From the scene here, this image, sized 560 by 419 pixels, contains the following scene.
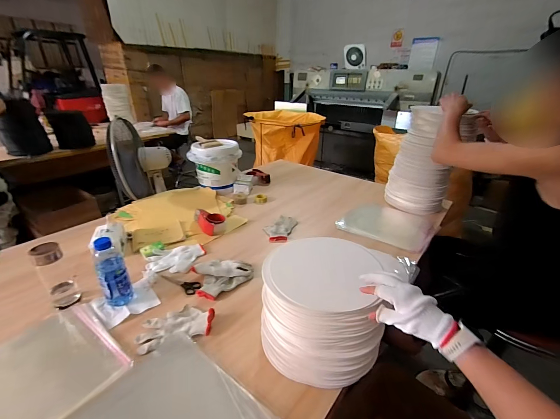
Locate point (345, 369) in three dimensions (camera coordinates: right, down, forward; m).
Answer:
(0.132, 0.323, 0.538)

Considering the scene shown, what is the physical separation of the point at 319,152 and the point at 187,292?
7.119 ft

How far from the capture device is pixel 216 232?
3.558 ft

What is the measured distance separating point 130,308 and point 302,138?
83.72 inches

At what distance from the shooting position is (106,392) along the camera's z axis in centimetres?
53.7

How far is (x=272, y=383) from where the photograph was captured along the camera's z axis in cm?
56.4

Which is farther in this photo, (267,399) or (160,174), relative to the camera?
(160,174)

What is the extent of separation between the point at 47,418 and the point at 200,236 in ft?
2.039

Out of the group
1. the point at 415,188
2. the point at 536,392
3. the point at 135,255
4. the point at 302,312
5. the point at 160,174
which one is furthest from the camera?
the point at 160,174

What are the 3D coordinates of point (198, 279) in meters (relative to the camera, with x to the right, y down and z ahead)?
(-0.257, 0.223, 0.845)

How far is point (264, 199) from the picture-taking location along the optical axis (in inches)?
53.52

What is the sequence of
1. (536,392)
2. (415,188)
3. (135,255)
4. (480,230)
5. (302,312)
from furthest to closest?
(480,230), (415,188), (135,255), (302,312), (536,392)

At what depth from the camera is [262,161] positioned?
8.337ft

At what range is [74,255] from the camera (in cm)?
92.9

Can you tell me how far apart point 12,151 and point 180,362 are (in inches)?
87.41

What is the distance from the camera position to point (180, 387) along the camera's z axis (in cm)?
55.4

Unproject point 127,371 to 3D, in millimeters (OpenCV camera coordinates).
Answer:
(-328, 350, 576)

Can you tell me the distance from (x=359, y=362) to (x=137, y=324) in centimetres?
55.5

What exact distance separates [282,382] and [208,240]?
0.616 meters

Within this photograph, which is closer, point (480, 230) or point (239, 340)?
point (239, 340)

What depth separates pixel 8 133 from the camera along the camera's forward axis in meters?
1.810

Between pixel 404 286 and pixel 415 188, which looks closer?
pixel 404 286

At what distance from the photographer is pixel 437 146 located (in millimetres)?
912
